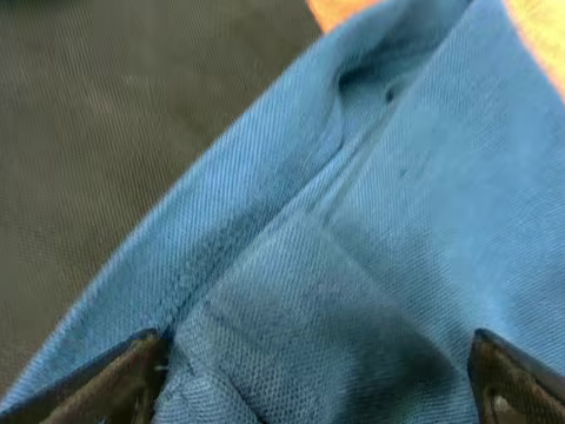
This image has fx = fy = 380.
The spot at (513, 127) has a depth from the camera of 5.7 inches.
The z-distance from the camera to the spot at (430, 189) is 4.9 inches.
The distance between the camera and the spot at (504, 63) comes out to 5.8 inches.
